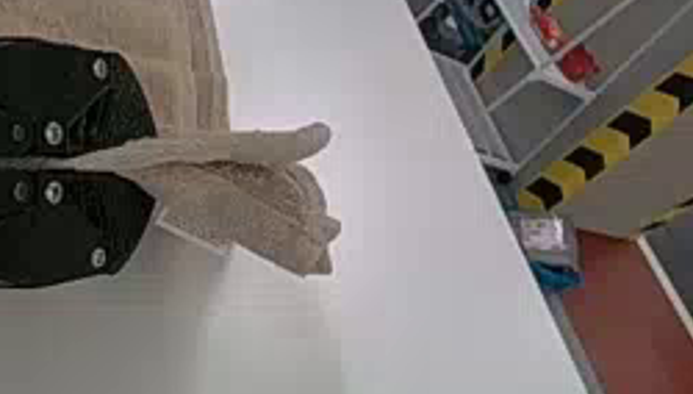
Distance from camera: which is greater, the spot at (x=530, y=23) or the spot at (x=422, y=6)?
the spot at (x=422, y=6)
What is the depth value of the spot at (x=661, y=373)?
7.2 ft
I want to know how far the spot at (x=611, y=262) is from the camera.
8.2 ft
